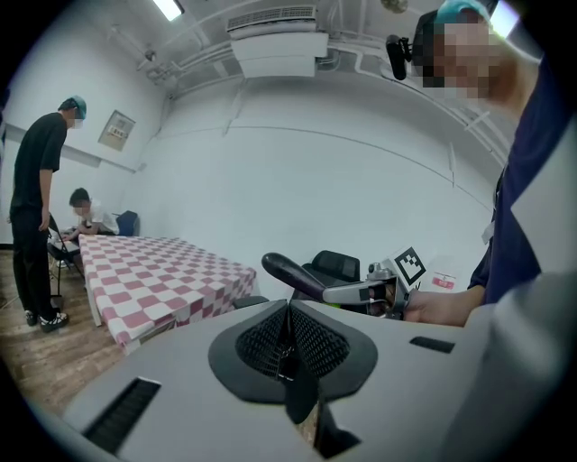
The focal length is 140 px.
The surface at (372,254) or the surface at (279,108): which one is farther away from the camera?
surface at (279,108)
The surface at (253,169) — depth (inches)? Roughly is fine.
47
Find an eggplant. Give the pixel, then the depth in inches.
(291,272), 9 inches
